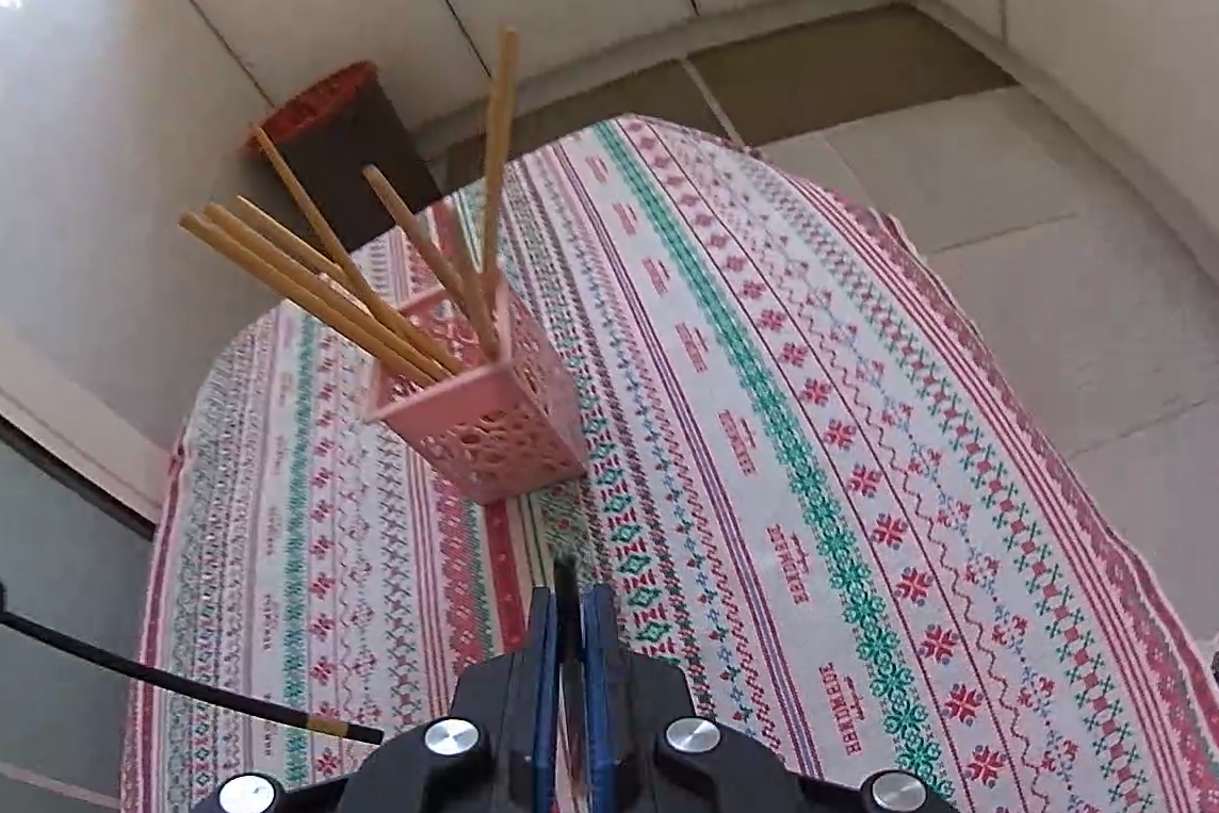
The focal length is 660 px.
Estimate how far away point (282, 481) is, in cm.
46.1
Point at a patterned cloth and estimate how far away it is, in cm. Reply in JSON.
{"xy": [823, 506], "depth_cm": 29.3}
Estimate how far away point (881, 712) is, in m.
0.233
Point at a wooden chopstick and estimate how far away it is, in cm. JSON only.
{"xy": [372, 299], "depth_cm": 32.2}
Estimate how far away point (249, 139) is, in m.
0.979
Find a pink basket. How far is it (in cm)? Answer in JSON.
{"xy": [503, 429], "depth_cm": 31.9}
